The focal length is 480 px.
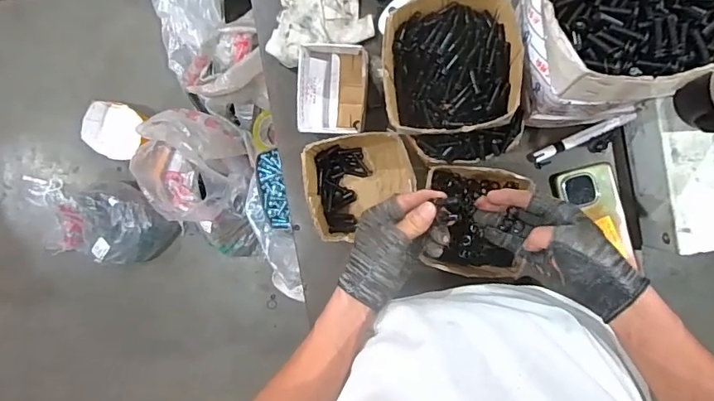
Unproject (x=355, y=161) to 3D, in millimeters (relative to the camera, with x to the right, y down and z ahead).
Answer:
(-2, -58, 696)

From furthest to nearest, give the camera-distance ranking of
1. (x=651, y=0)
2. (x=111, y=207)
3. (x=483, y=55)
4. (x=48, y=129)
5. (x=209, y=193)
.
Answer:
(x=48, y=129) → (x=111, y=207) → (x=209, y=193) → (x=483, y=55) → (x=651, y=0)

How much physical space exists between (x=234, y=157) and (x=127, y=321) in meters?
0.682

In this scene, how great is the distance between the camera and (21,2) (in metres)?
1.490

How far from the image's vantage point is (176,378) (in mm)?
1488

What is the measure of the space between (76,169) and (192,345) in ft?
2.134

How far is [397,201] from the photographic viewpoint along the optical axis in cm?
51.9

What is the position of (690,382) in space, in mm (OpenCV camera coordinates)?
(282, 154, 402)

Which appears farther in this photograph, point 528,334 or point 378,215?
point 378,215

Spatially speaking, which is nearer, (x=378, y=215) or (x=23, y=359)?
(x=378, y=215)

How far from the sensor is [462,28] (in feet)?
1.840

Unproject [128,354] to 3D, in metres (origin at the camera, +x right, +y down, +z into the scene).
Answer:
(-0.733, 0.493, 1.526)

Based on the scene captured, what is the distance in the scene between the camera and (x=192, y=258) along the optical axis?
1.431 metres

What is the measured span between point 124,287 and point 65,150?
458 millimetres

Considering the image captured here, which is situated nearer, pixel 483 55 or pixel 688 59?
pixel 688 59

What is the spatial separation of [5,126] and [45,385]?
2.726 ft

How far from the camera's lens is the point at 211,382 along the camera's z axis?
1.450m

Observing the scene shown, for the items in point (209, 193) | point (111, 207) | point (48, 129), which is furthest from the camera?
point (48, 129)

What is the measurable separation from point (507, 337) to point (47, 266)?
5.121ft

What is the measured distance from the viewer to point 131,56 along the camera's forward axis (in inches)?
55.38

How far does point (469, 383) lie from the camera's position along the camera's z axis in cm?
35.7

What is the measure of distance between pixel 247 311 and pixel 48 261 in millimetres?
664

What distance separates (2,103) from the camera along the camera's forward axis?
137.8 centimetres
